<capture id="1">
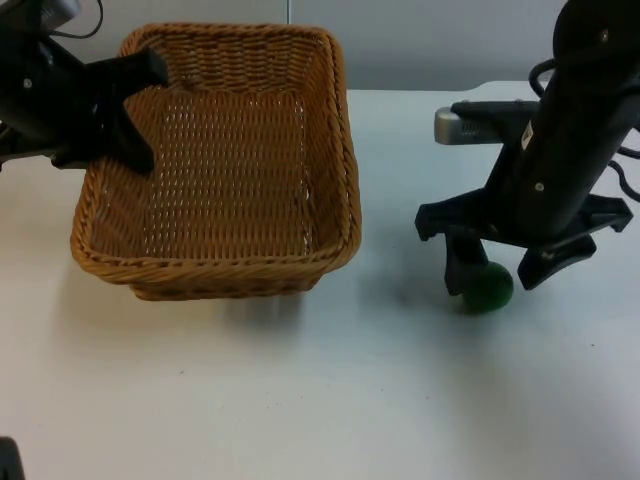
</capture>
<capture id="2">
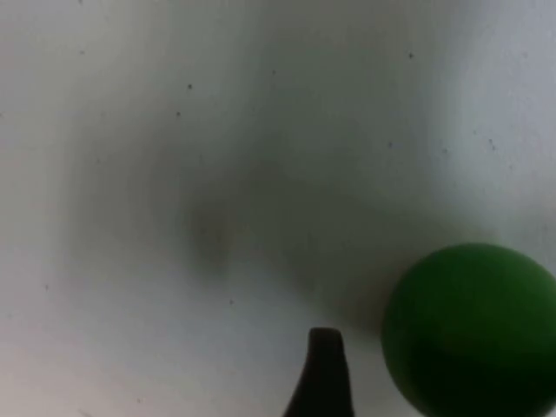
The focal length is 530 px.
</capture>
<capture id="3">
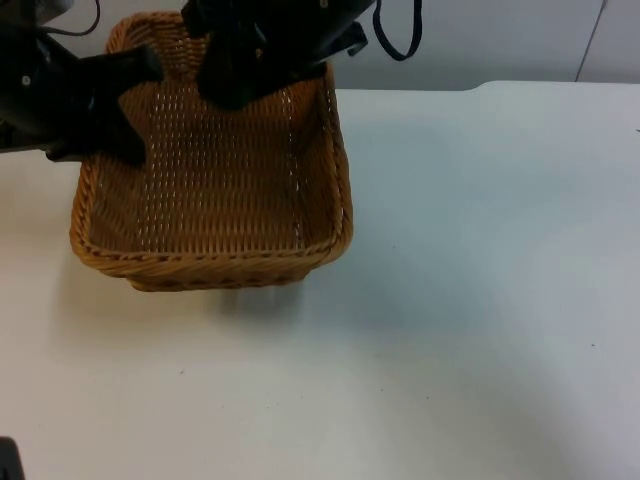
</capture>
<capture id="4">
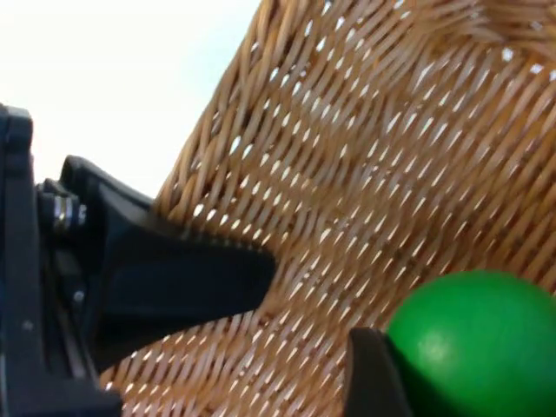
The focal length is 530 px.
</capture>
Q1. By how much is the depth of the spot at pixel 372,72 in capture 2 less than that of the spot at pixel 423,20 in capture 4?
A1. 58 mm

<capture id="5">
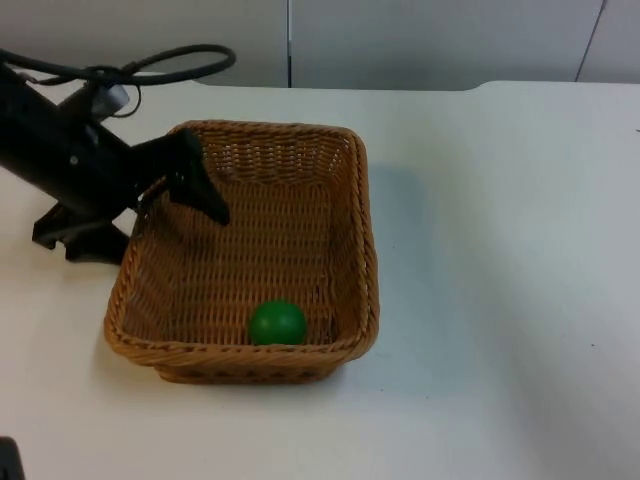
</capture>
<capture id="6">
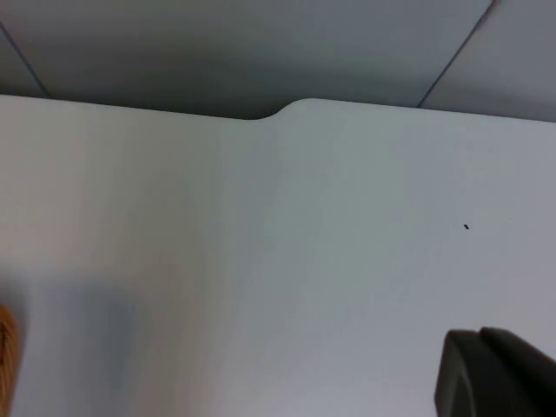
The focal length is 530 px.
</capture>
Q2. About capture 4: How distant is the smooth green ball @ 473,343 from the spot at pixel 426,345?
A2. 9 mm

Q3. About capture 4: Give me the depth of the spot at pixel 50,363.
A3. 109 mm

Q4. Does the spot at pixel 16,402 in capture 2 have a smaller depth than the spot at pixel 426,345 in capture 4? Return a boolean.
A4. false

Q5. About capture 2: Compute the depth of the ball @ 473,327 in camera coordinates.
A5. 108 mm

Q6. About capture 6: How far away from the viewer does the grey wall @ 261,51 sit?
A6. 486 mm

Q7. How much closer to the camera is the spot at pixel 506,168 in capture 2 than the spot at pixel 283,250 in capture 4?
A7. 72 mm

